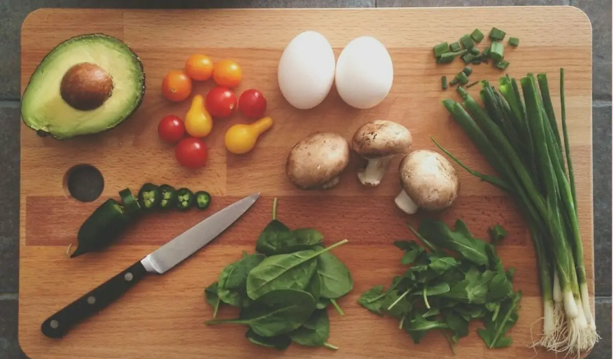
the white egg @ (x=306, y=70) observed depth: 59.7 centimetres
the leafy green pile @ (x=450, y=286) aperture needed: 11.7 centimetres
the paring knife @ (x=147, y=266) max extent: 19.5 centimetres
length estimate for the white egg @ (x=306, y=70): 5.7 centimetres
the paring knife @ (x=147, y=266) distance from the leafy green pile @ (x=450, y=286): 22.9 centimetres
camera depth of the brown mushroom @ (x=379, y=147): 59.5 centimetres
